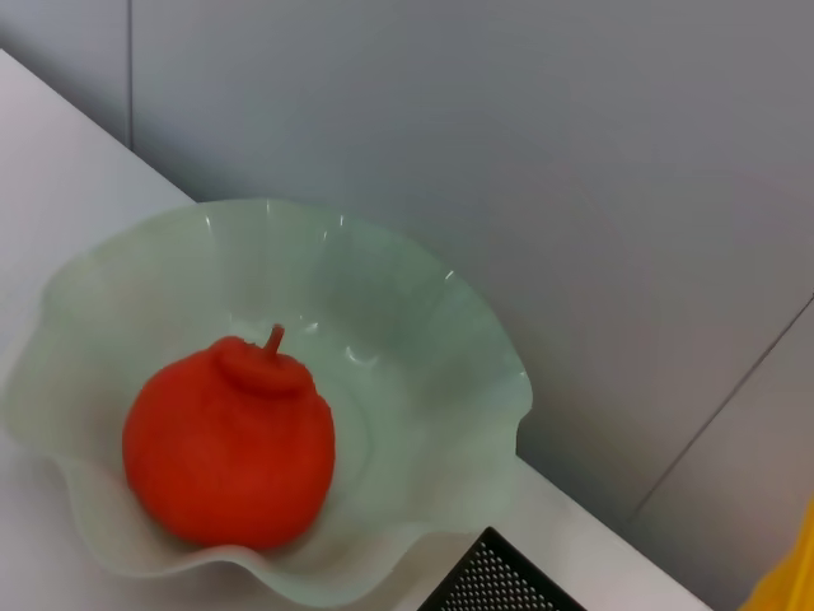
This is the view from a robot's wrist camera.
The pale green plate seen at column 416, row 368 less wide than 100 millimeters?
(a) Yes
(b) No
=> b
